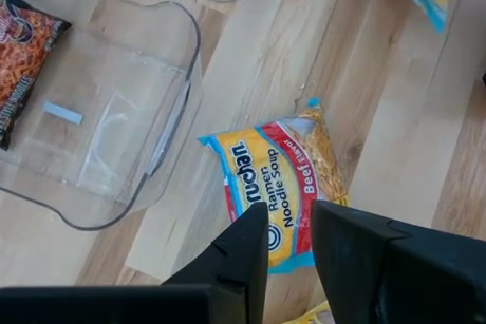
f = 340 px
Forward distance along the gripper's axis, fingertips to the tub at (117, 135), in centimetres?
~22.8 centimetres.

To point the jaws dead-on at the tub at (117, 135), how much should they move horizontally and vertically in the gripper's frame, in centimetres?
Left by 14.8 centimetres / down by 3.9 centimetres.

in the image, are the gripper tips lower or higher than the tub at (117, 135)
Lower.

